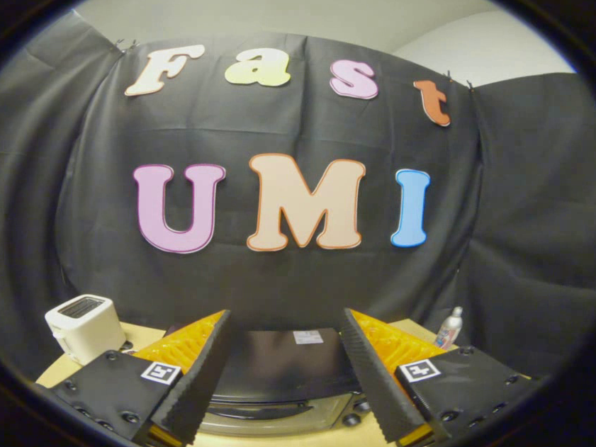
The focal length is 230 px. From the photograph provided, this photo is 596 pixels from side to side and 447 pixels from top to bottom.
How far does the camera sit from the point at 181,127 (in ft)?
1.953

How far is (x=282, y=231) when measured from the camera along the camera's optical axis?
66.2 centimetres

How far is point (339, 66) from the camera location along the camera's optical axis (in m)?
0.689

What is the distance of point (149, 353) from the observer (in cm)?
7.6

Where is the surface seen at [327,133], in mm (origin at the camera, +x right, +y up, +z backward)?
(95, 325, -678)

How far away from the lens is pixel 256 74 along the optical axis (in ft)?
2.076

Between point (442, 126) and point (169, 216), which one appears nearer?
point (169, 216)

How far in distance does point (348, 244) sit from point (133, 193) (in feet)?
2.272

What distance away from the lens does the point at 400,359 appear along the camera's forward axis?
0.258 ft

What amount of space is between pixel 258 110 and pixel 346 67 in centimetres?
43.7

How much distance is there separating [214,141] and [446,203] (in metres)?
0.874

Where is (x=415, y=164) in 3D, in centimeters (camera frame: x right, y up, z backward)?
(43.2, 24.7, -75.0)

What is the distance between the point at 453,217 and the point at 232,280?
2.806 ft

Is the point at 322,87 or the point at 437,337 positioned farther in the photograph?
the point at 322,87

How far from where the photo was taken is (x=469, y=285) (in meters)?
0.823

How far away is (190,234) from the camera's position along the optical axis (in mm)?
615

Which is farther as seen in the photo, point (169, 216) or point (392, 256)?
point (392, 256)

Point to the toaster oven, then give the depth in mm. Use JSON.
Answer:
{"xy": [280, 383], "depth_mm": 250}
